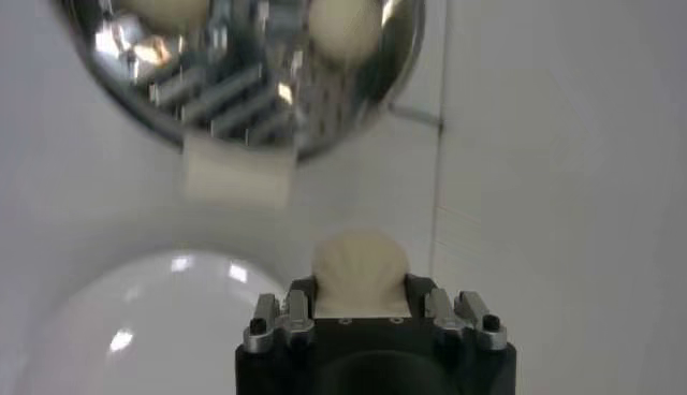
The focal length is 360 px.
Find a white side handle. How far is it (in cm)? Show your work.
Position in the image: (238, 172)
Endpoints: (182, 164), (291, 182)
Apparent span = sqrt((291 - 182)**2 + (182 - 164)**2) = 110 px
True span ~ 8.3 cm
Distance = focal length * true span / apparent span = 360 * 8.3 / 110 = 27.2 cm
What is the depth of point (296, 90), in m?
0.345
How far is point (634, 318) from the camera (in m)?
0.744
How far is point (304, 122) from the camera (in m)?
0.345
